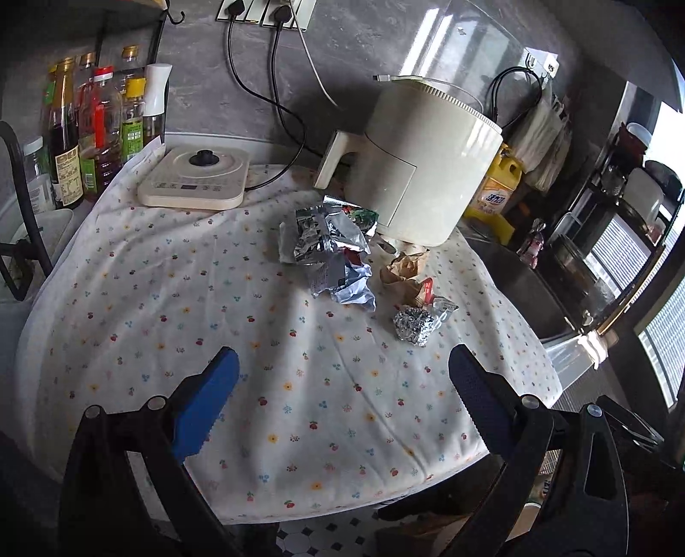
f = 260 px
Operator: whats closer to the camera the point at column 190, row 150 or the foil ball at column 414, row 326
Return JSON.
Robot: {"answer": "foil ball at column 414, row 326"}
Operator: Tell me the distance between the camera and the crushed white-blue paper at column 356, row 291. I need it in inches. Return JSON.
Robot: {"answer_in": 10.9}
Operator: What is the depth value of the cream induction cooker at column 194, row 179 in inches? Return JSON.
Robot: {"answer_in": 13.7}
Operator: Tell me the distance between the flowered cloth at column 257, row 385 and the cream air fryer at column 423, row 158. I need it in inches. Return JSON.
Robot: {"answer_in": 13.8}
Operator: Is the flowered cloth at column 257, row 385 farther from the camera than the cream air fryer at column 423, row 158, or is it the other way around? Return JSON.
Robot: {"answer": "cream air fryer"}
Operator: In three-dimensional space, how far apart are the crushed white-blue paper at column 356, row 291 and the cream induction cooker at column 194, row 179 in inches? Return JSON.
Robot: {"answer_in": 12.0}
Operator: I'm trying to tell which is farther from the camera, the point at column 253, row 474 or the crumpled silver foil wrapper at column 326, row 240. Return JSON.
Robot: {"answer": "crumpled silver foil wrapper at column 326, row 240"}
